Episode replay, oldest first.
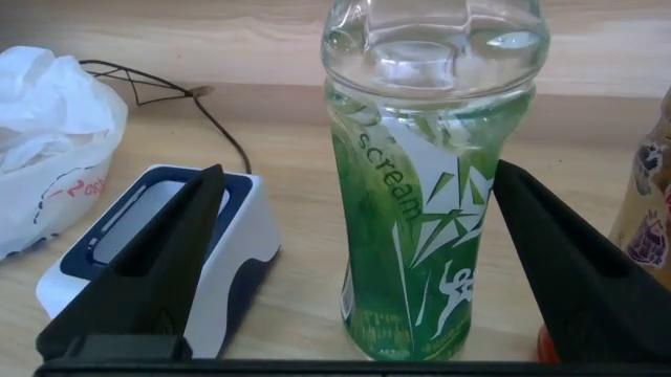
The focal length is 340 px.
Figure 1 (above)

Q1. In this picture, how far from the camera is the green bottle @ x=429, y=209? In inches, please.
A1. 4.0 inches

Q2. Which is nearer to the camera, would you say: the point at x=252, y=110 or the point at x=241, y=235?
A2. The point at x=241, y=235

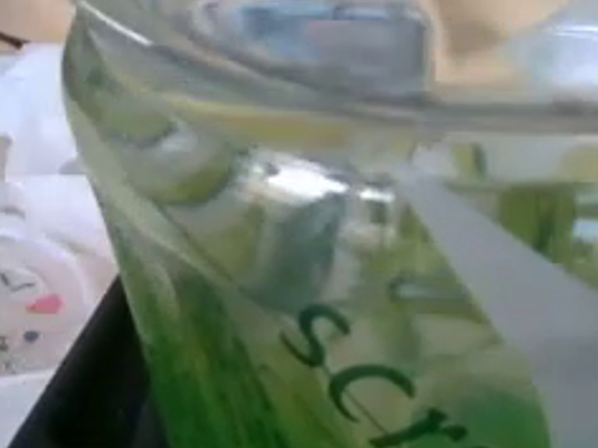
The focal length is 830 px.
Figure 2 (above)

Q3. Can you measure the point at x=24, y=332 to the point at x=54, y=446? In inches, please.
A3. 12.5 inches

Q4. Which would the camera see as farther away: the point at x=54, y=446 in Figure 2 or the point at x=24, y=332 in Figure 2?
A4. The point at x=24, y=332 in Figure 2

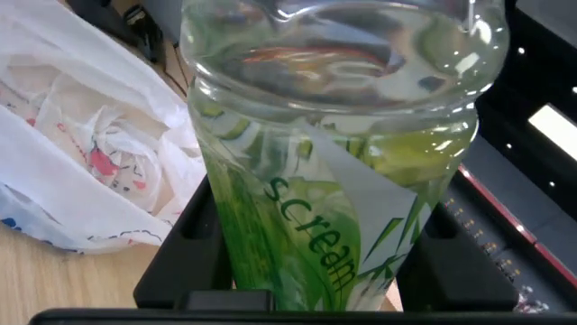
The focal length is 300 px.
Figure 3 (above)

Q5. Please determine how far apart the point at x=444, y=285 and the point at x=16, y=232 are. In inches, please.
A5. 11.0 inches

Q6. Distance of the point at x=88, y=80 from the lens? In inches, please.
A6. 15.1 inches

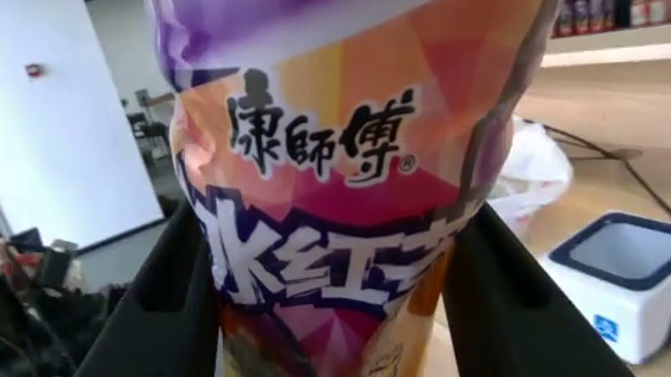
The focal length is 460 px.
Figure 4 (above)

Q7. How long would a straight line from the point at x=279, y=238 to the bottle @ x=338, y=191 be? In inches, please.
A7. 0.5 inches

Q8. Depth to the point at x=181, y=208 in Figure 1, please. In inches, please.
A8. 3.8 inches

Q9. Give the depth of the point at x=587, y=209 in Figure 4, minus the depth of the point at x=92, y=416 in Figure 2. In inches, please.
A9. 20.0 inches

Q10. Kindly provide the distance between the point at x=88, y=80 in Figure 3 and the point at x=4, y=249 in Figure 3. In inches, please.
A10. 10.1 inches

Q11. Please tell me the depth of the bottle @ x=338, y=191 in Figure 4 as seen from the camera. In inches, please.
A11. 2.6 inches

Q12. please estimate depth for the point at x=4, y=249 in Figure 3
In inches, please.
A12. 7.9 inches

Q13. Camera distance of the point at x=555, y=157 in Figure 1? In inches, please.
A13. 12.5 inches

